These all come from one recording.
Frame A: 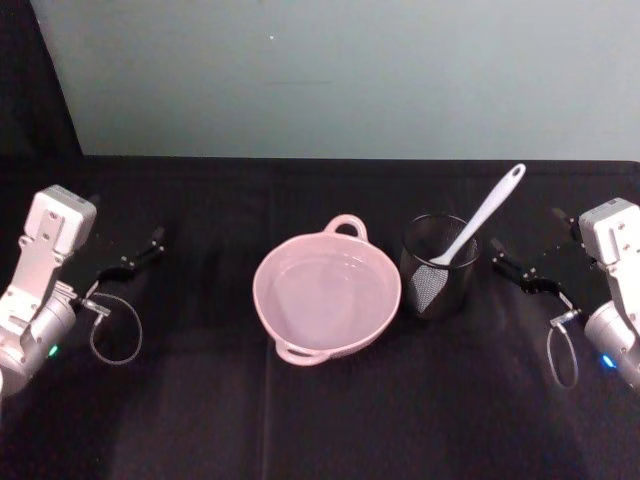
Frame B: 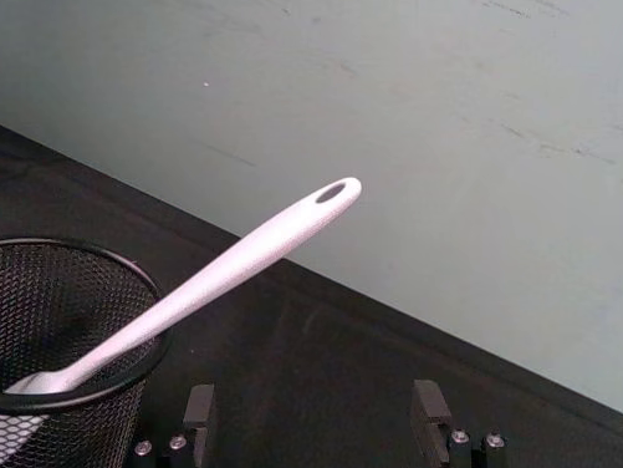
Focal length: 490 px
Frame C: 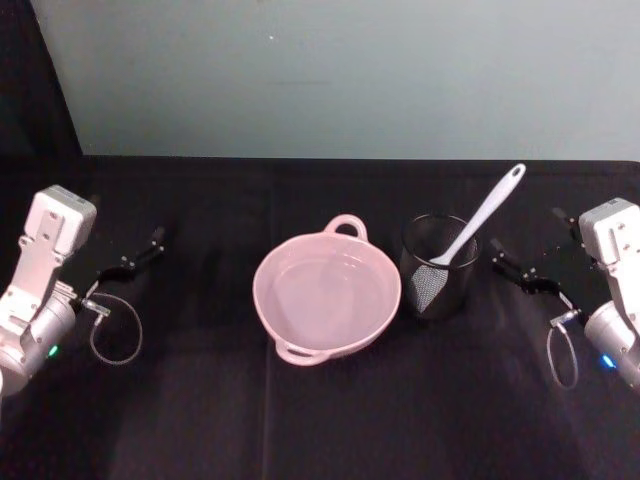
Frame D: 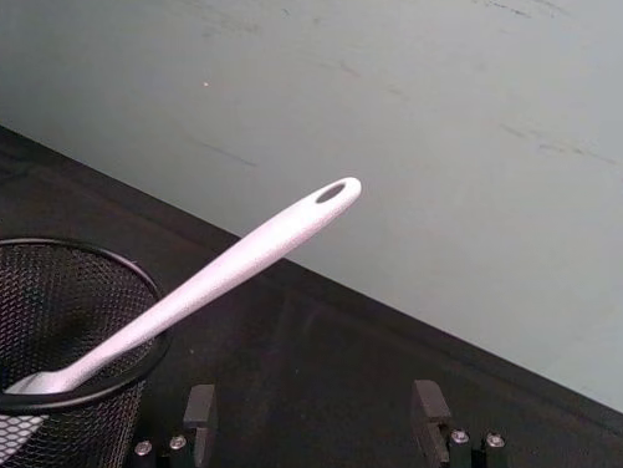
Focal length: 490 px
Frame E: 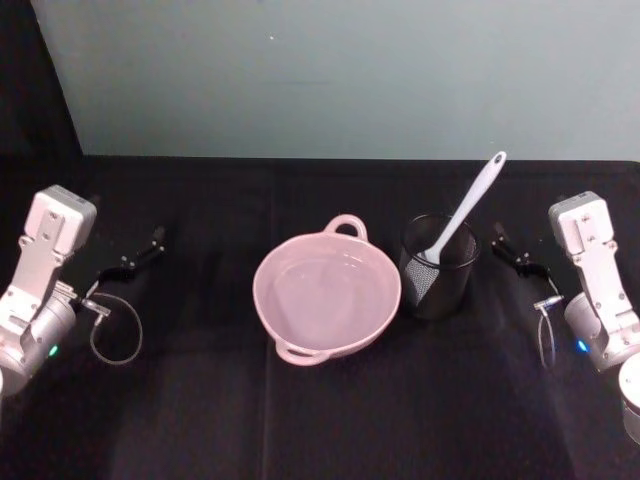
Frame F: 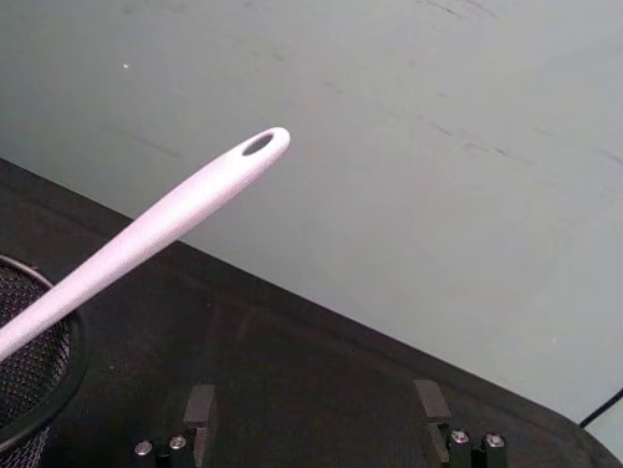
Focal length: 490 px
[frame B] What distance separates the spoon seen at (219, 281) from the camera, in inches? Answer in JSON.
{"value_in": 6.8}
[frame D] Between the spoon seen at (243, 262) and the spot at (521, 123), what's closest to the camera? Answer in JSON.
{"value": "spoon seen at (243, 262)"}
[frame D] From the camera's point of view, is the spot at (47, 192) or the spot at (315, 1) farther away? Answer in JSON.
{"value": "spot at (315, 1)"}
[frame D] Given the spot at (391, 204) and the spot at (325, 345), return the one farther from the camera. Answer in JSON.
{"value": "spot at (391, 204)"}
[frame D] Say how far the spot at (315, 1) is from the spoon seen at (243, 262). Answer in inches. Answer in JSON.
{"value_in": 22.4}
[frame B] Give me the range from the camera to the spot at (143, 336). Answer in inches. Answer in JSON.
{"value_in": 7.2}
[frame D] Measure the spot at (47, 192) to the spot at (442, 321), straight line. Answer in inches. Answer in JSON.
{"value_in": 23.6}
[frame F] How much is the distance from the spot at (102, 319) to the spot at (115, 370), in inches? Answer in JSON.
{"value_in": 1.5}
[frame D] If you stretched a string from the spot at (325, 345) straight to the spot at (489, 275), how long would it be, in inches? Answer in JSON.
{"value_in": 17.4}
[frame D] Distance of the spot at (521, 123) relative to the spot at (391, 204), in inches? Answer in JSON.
{"value_in": 8.0}
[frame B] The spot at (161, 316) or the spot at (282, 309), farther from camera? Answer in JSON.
{"value": "spot at (282, 309)"}
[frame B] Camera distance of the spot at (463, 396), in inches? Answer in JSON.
{"value_in": 15.1}
